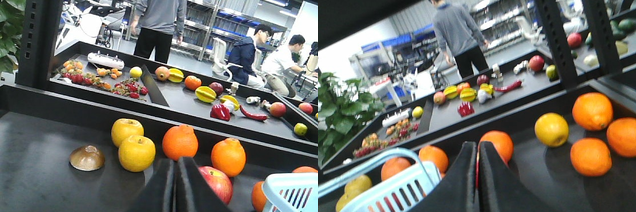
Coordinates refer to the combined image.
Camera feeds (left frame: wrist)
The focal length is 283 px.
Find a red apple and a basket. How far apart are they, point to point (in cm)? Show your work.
Red apple: pixel (215, 182), depth ≈ 54.8 cm
Basket: pixel (296, 210), depth ≈ 39.4 cm
Difference across the image ≈ 9.0 cm
Depth difference = 54.8 − 39.4 = 15.4 cm
Total distance = √(difference across the image² + depth difference²) = √(9.0² + 15.4²) = 17.8 cm
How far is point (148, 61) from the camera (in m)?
1.506
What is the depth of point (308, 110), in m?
1.624
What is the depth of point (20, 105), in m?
0.716
